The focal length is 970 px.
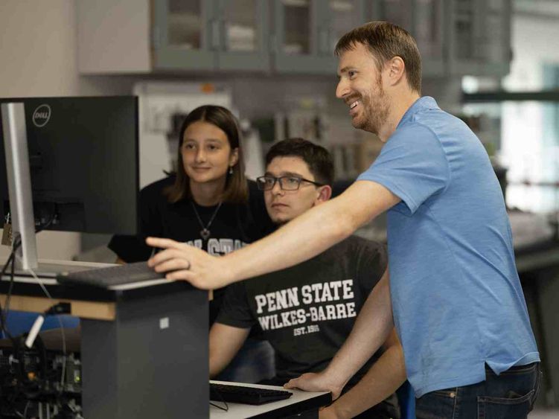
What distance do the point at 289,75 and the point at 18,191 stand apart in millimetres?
3101

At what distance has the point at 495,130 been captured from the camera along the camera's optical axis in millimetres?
6191

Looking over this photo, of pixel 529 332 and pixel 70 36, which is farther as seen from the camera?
pixel 70 36

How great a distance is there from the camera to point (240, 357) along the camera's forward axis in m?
2.99

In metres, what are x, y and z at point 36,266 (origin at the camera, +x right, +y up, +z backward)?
(-0.52, -0.12, -2.06)

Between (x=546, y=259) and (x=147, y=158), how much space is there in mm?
2371

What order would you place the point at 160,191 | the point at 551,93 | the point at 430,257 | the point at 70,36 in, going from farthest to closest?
the point at 551,93, the point at 70,36, the point at 160,191, the point at 430,257

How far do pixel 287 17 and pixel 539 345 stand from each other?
237 centimetres

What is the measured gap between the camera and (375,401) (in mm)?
2541

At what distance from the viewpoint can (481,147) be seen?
2055 mm

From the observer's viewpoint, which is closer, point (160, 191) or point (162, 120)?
point (160, 191)

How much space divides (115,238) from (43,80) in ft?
2.97

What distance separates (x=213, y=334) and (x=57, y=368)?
2.48 feet

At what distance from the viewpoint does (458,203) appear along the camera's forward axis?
198cm

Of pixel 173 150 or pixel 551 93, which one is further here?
pixel 551 93

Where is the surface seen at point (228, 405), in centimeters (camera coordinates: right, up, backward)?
(-12, -45, -222)

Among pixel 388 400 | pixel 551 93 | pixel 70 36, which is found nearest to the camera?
pixel 388 400

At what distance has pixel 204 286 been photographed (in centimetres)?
188

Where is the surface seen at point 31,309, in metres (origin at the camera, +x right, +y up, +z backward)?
(-0.51, -0.20, -1.97)

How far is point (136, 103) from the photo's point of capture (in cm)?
197

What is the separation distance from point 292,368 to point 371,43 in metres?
1.02

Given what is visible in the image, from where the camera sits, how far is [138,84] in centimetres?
402

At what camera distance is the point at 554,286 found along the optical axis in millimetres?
5359
